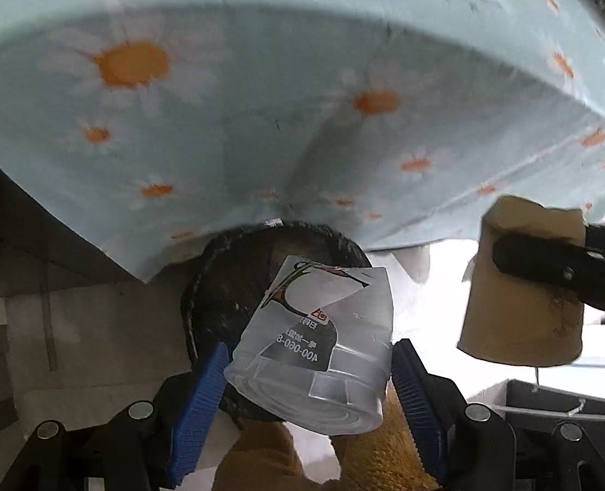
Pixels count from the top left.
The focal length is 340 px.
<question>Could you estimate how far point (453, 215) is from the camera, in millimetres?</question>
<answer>401 millimetres</answer>
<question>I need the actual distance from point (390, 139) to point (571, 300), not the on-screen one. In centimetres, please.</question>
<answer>13.0 centimetres</answer>
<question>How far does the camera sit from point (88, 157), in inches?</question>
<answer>5.6 inches</answer>
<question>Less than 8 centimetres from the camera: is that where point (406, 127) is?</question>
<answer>nope</answer>
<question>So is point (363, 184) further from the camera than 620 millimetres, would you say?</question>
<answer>nope</answer>
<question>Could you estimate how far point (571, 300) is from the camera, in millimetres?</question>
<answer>110 millimetres</answer>
